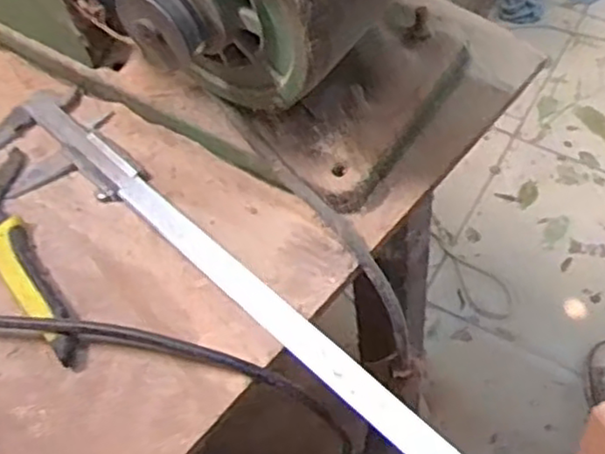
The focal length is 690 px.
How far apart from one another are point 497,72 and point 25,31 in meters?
0.313

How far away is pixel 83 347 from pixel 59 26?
7.94 inches

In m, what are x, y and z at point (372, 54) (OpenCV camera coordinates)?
(0.042, -0.104, 0.414)

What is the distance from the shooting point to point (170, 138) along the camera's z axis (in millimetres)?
444

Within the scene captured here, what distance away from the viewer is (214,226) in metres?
0.402

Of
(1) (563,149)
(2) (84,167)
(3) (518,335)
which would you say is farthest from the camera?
(1) (563,149)

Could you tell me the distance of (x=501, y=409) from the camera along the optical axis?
3.405ft

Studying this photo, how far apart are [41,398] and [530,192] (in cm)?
104.8

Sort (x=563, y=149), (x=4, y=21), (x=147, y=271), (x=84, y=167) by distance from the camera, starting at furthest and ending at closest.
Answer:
1. (x=563, y=149)
2. (x=4, y=21)
3. (x=84, y=167)
4. (x=147, y=271)

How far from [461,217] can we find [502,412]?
35.2cm

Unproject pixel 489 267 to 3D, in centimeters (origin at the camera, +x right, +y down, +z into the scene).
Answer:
(31.8, 6.8, 115.6)

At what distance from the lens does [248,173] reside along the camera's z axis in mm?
423

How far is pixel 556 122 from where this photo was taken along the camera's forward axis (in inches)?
51.98

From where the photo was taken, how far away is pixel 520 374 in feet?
3.460

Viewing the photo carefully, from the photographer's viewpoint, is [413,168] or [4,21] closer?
[413,168]

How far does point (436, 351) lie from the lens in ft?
3.600

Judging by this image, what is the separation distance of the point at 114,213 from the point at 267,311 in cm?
11.8

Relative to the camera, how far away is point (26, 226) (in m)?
0.414

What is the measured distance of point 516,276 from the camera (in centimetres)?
113.6

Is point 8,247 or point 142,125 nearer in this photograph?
point 8,247

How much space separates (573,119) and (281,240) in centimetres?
108.9

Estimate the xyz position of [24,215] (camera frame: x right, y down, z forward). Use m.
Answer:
(-0.161, -0.007, 0.419)

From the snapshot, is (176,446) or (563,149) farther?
(563,149)
